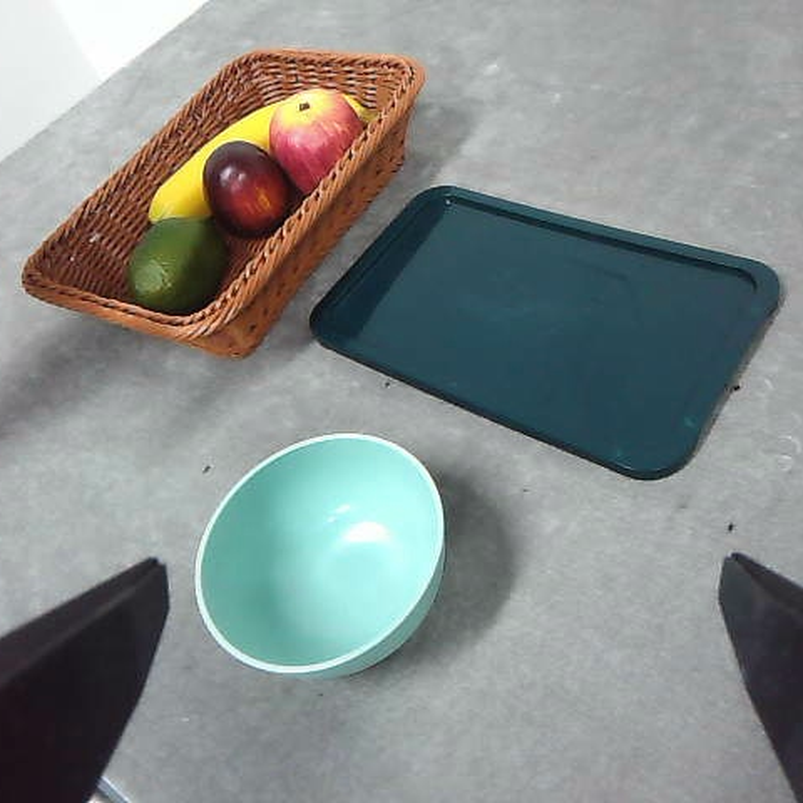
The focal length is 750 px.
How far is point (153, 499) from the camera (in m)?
0.461
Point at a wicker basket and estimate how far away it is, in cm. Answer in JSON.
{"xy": [97, 251], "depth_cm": 56.8}
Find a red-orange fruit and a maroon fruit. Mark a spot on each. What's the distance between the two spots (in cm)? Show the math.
Red-orange fruit: pixel (317, 136), depth ≈ 53.7 cm
Maroon fruit: pixel (248, 186), depth ≈ 53.8 cm
Offset in the image plane ≈ 6.0 cm
Depth offset = 53.8 - 53.7 = 0.1 cm
Total distance = √(offset in the image plane² + depth offset²) = √(6.0² + 0.1²) = 6.0 cm
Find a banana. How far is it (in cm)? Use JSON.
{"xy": [183, 193], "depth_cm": 56.7}
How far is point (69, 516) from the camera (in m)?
0.467
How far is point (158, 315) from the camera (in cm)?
46.6
